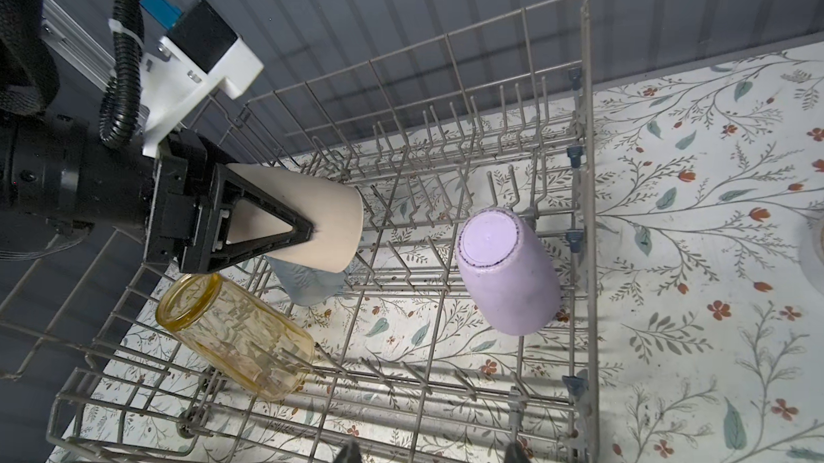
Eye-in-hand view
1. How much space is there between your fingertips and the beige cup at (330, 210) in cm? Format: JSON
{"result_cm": 22.9}
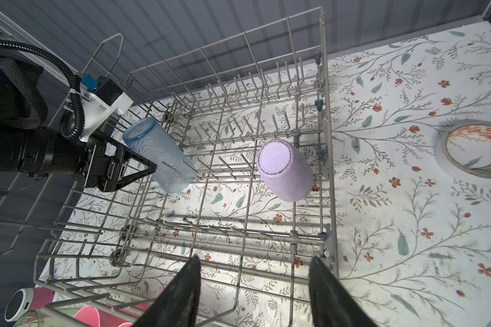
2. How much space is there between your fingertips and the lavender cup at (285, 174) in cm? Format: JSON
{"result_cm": 14.9}
